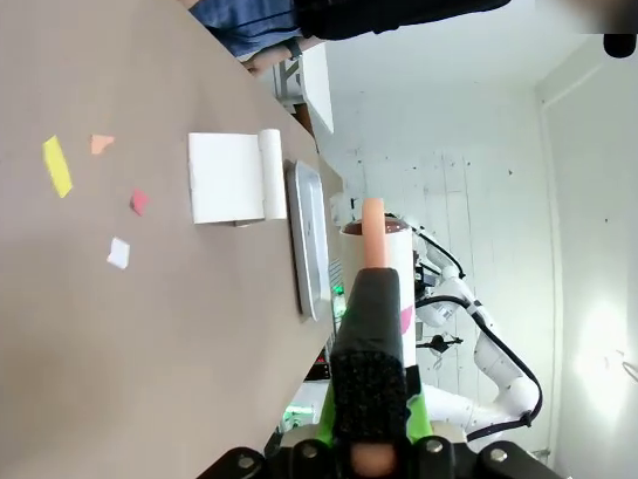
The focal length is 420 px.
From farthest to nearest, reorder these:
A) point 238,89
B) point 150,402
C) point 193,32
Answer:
point 238,89, point 193,32, point 150,402

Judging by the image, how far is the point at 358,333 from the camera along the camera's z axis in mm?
113

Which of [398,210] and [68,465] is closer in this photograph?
[68,465]

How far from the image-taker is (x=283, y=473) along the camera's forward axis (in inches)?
3.69

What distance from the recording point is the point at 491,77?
3.45 meters

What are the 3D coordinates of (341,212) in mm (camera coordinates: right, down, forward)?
(147, -180, 2838)

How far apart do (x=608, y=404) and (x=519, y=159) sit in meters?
2.31

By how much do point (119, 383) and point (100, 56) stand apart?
260mm

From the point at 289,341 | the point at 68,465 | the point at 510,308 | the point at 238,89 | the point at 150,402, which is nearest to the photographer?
the point at 68,465

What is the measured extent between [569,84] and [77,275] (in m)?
3.62

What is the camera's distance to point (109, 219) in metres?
0.30

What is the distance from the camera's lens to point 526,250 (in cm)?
362.9

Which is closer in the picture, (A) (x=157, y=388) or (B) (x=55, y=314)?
(B) (x=55, y=314)

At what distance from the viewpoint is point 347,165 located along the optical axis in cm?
406.9

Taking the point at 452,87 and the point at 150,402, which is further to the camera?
the point at 452,87

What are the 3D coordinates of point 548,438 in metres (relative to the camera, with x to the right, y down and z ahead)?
(2.308, 1.998, 3.533)

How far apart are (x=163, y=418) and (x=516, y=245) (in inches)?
151.90

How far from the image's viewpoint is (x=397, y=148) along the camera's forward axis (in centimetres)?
394.0

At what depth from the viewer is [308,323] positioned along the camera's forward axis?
0.95 metres

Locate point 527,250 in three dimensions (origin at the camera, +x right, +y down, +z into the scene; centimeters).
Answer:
(192.7, 8.3, 362.5)

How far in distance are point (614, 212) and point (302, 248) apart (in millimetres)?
2570

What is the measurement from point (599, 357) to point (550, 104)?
2.21 meters

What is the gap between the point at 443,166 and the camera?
12.585ft
